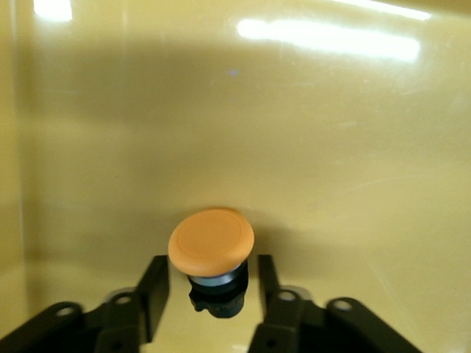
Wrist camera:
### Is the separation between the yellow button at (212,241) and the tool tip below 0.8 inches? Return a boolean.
False

